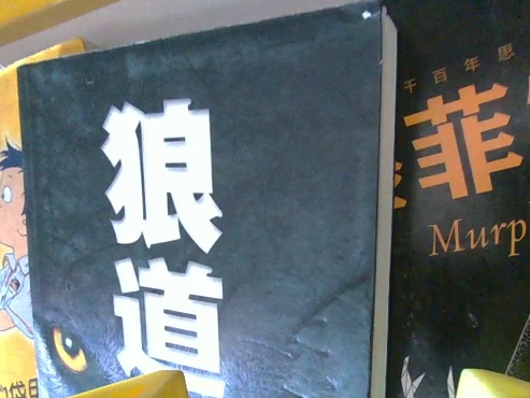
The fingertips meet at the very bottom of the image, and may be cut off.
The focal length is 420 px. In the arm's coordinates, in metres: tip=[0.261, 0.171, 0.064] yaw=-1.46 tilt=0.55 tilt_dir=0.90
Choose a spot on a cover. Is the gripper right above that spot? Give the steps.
Cover: pixel (3, 333)
Spot straight below the gripper: (350, 361)
Offset right in the image: about -0.186 m
Offset up in the image: about -0.024 m (measured in the arm's xy plane; from this camera angle, the point appears above the landing spot)
Image right, in the arm's axes = (cos(yaw), sin(yaw)) = (cos(-1.46), sin(-1.46)) = (0.111, -0.994)
Image up, in the arm's axes = (-sin(yaw), cos(yaw)) = (0.994, 0.111)
Move = offset right * image right + offset up * image up = -0.186 * (0.111, -0.994) + (-0.024) * (0.994, 0.111) = (-0.045, 0.182) m
Target = tip + move = (0.261, 0.171) + (-0.045, 0.182) = (0.216, 0.353) m
Length of the move = sqrt((-0.045)^2 + 0.182^2) = 0.187 m
Lined up (within 0.02 m)? 0.187 >= 0.02, so no
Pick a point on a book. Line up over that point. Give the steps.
Book: pixel (209, 169)
Spot straight below the gripper: (350, 361)
Offset right in the image: about -0.043 m
Offset up in the image: about 0.051 m
Image right, in the arm's axes = (cos(yaw), sin(yaw)) = (cos(-1.46), sin(-1.46)) = (0.111, -0.994)
Image up, in the arm's axes = (-sin(yaw), cos(yaw)) = (0.994, 0.111)
Move = offset right * image right + offset up * image up = -0.043 * (0.111, -0.994) + 0.051 * (0.994, 0.111) = (0.046, 0.048) m
Target = tip + move = (0.261, 0.171) + (0.046, 0.048) = (0.307, 0.219) m
Length of the move = sqrt(0.046^2 + 0.048^2) = 0.066 m
Lined up before moving (within 0.02 m)? 0.066 >= 0.02, so no
